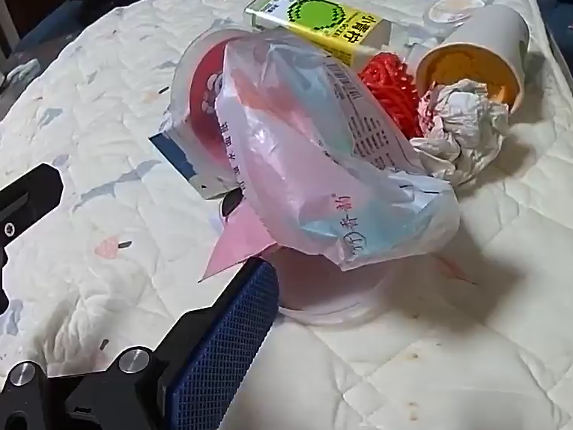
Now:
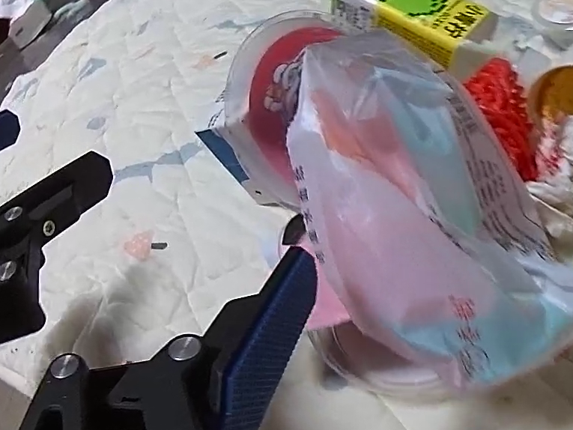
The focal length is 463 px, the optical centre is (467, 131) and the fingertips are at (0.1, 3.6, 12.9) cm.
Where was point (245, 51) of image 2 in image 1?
[182, 66]
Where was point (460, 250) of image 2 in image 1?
[343, 169]
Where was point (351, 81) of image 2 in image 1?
[257, 60]
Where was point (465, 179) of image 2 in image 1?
[341, 117]
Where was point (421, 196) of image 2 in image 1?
[311, 133]
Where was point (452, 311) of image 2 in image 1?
[334, 205]
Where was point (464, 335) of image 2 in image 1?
[345, 223]
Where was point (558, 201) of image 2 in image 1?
[438, 150]
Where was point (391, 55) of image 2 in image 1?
[285, 39]
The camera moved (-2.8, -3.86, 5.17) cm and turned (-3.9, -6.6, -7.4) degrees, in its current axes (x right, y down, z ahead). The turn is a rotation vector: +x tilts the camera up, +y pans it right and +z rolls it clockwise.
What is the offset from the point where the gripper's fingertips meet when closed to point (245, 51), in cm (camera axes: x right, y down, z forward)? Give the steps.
Same point in image 1: (182, 66)
Lens distortion: too large to triangulate
Estimated depth ~ 20.1 cm
Right of the camera ~ -10.6 cm
Down from the camera ~ -3.8 cm
Offset = (right, down, depth) - fingertips = (-10.6, -3.8, 20.1) - (0.1, 3.6, 12.9) = (-10.7, -7.4, 7.2) cm
Between the fingers? no
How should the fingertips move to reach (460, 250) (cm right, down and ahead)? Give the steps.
Same point in image 1: (343, 169)
Lens distortion: small
Corrected for the turn = (343, 169) rotated by (3.9, 6.6, 7.4) degrees = (397, 124)
Shift in y = 124 - 250 = -126 px
Pixels from centre = 124 - 131 = -7 px
Depth = (focal length * move down - pixels from centre * move ahead) / shift = (463 * (-3.86) - (-7) * 5.17) / (-126) = (-1787.18 - (-36.19)) / (-126) = -1750.99 / (-126) = 13.9 cm
Right of the camera = (x - centre x) * depth / focal length = (460 - 467) * 13.9 / 463 = -0.2 cm
Down from the camera = (y - centre y) * depth / focal length = (250 - 131) * 13.9 / 463 = 3.6 cm
Offset = (right, down, depth) - fingertips = (-0.2, 3.6, 13.9) - (0.1, 3.6, 12.9) = (-0.3, 0.0, 1.0) cm
Between the fingers? maybe
